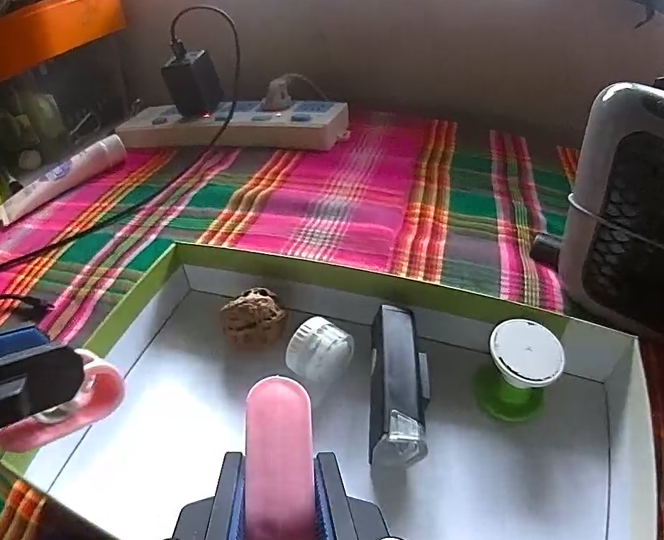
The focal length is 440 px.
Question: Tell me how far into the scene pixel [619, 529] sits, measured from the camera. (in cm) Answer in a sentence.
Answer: From the viewpoint of this photo, pixel [619, 529] is 12.2 cm away.

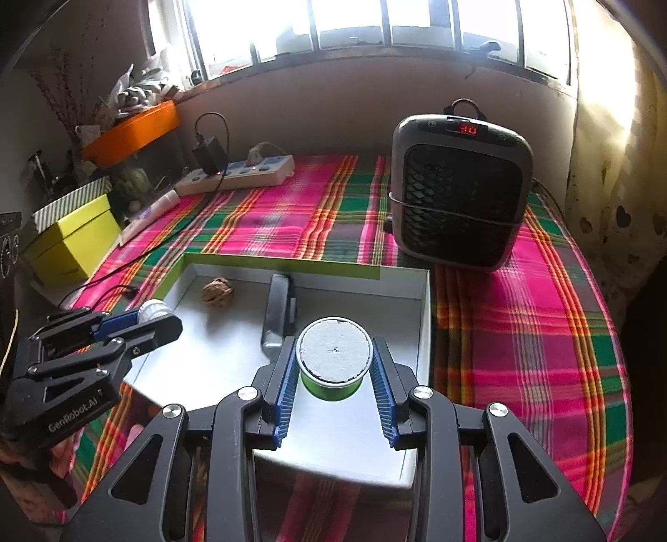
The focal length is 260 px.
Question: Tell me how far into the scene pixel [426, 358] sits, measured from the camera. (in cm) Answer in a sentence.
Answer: From the viewpoint of this photo, pixel [426, 358] is 14.0 cm away.

